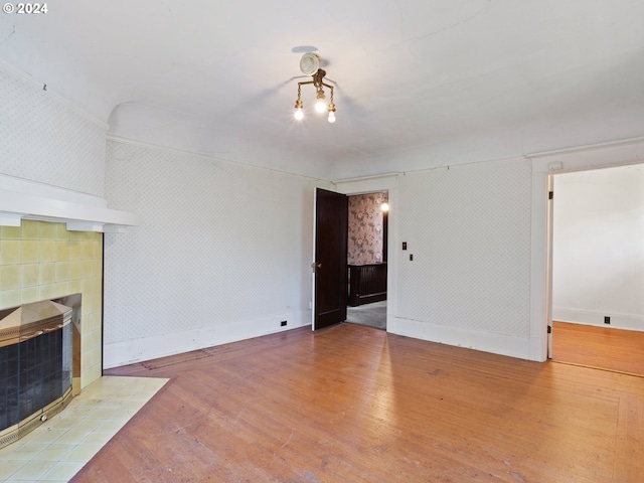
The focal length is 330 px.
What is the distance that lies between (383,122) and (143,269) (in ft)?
10.1

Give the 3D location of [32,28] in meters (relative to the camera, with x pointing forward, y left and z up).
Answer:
(1.97, 1.75, 1.28)

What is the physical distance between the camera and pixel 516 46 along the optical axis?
7.13ft

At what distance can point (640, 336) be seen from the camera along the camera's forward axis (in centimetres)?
457

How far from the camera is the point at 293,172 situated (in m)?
5.00

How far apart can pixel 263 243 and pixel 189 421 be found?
2.62m

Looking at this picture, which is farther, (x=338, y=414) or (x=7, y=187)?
(x=338, y=414)

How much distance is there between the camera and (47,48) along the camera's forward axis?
2148mm

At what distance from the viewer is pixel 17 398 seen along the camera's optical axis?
2117 mm

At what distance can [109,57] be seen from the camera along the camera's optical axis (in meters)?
2.33

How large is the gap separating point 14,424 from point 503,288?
4548 mm

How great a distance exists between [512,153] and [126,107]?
13.8 feet

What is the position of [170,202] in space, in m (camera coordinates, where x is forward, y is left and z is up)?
(3.71, 1.72, 0.44)

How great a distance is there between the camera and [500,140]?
12.8ft

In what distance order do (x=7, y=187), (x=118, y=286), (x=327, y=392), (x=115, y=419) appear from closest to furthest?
(x=7, y=187), (x=115, y=419), (x=327, y=392), (x=118, y=286)

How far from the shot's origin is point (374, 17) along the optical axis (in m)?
1.90

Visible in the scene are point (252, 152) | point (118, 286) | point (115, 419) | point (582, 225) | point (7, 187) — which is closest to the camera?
point (7, 187)

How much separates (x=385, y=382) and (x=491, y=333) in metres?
1.72

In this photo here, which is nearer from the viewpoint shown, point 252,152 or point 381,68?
point 381,68

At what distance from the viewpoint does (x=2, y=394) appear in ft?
6.66

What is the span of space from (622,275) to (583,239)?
724 mm

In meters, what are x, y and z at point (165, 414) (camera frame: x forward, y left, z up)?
(2.46, 1.18, -1.30)

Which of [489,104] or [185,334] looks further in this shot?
[185,334]
